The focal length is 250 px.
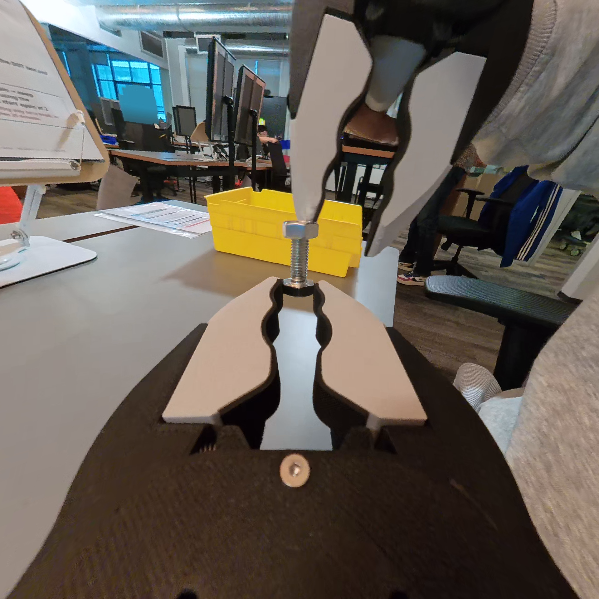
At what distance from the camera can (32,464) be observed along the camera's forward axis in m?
0.162

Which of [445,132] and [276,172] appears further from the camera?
[276,172]

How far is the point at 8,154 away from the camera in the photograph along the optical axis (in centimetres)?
29.3

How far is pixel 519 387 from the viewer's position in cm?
41.7

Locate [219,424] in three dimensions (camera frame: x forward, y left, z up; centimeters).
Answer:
(6.3, 2.0, -3.1)

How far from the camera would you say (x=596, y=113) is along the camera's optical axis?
0.680 ft

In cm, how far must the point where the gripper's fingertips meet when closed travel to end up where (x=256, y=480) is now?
10.6

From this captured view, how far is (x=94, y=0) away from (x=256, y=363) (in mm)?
7746

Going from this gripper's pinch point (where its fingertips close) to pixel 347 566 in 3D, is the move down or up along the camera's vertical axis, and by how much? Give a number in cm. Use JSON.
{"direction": "down", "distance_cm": 5.1}

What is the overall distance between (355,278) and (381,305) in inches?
3.72

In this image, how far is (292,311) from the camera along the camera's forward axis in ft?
1.166

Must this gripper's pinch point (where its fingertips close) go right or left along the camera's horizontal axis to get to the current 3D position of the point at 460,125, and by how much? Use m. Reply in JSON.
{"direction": "right", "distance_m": 0.074}

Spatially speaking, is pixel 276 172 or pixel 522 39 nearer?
pixel 522 39

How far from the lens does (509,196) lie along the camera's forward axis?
1903mm

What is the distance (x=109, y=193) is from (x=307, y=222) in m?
2.894

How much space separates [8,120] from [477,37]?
1.542 feet

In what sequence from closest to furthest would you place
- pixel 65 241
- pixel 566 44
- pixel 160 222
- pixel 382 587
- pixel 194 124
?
1. pixel 382 587
2. pixel 566 44
3. pixel 65 241
4. pixel 160 222
5. pixel 194 124

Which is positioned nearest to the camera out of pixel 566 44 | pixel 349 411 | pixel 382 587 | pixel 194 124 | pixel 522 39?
pixel 382 587

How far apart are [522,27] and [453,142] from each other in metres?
0.045

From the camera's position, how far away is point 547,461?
0.151m

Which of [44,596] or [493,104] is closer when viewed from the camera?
[44,596]

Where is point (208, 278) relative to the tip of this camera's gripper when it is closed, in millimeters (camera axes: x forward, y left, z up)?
(263, 146, 24)

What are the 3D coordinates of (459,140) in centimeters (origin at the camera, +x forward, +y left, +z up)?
(11.4, -7.3, 7.2)

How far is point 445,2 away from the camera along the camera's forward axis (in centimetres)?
10.0

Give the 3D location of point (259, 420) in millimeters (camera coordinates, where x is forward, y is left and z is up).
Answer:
(73, 12, -35)

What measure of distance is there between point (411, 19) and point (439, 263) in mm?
2541

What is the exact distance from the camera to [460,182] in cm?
220.7
